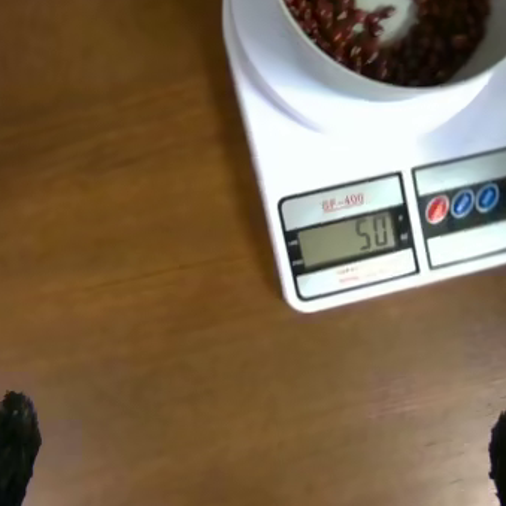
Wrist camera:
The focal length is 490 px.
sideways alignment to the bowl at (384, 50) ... 5.3 centimeters to the right
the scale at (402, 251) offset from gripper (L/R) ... 7.0 centimeters to the right
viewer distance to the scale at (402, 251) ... 26.2 centimeters
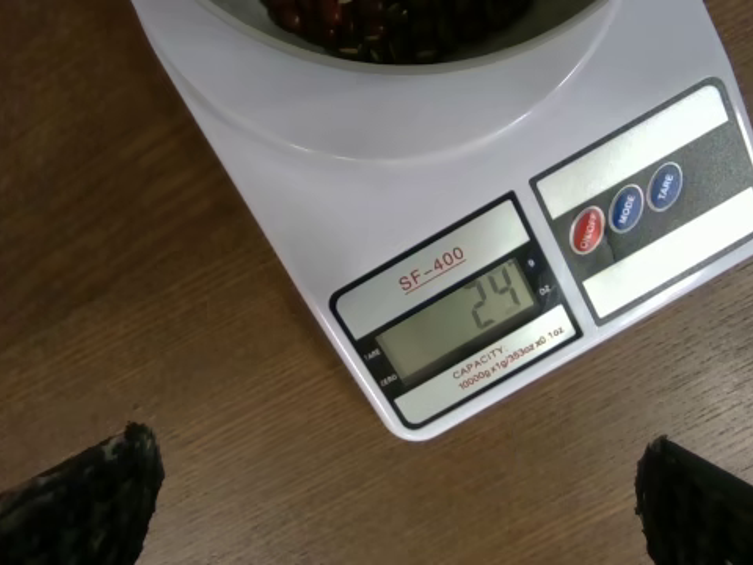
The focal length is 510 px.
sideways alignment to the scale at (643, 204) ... 7.7 centimeters to the right
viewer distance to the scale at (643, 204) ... 16.5 centimeters
